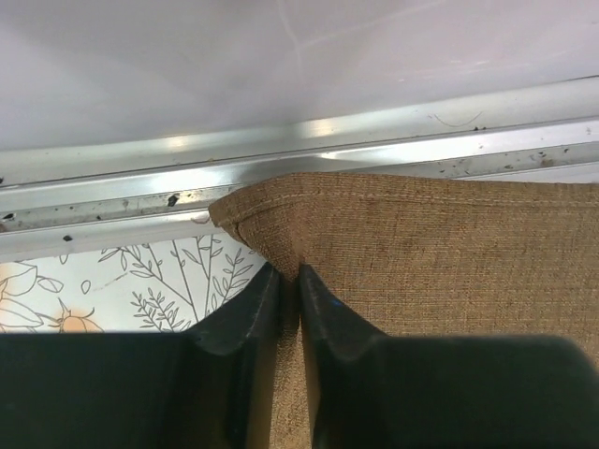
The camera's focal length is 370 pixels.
Depth estimate for the surface at 572,203, please. Answer: 15.5 cm
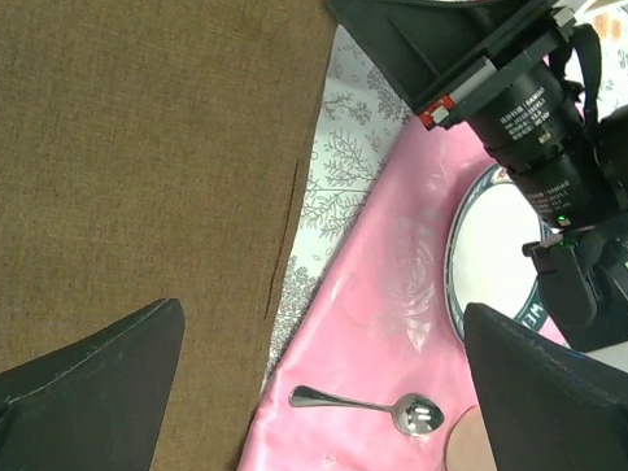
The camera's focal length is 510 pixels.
Depth estimate for the surface at 184,417, please. Answer: 32.8 cm
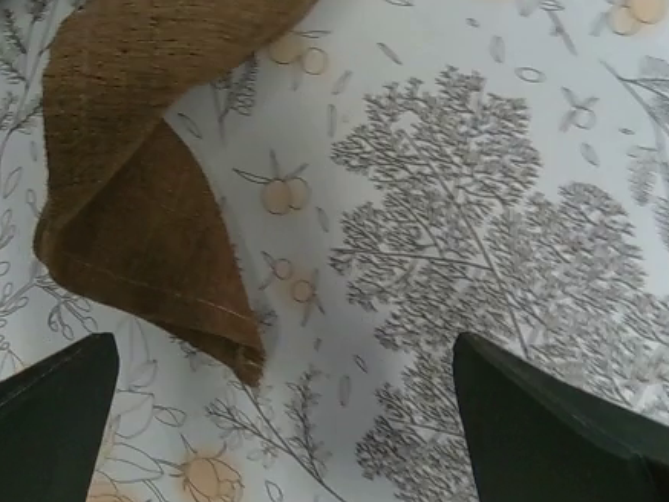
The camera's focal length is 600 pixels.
Depth estimate for the surface at 121,81, please. Answer: 14.8 cm
